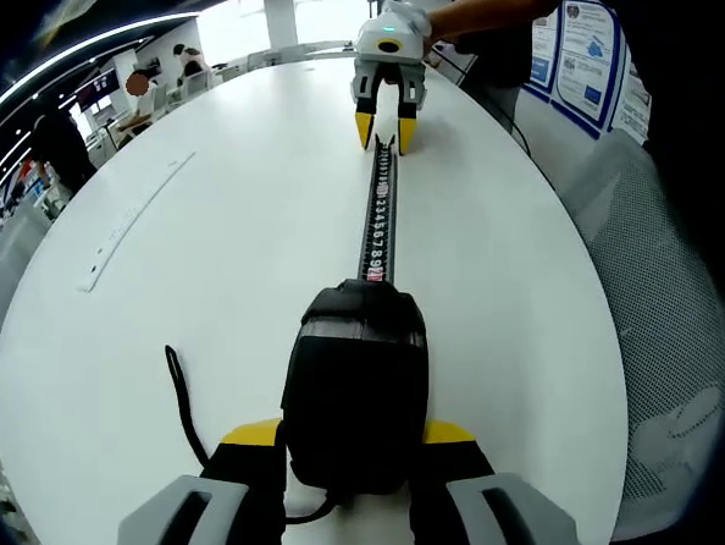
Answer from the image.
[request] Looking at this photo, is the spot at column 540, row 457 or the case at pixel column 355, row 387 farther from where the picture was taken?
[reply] spot at column 540, row 457
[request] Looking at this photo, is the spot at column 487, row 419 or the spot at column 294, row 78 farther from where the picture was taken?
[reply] spot at column 294, row 78
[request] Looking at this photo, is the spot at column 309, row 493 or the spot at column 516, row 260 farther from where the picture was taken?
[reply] spot at column 516, row 260
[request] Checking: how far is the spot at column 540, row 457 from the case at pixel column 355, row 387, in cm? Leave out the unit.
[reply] 15.1
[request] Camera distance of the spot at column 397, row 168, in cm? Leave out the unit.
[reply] 29.1
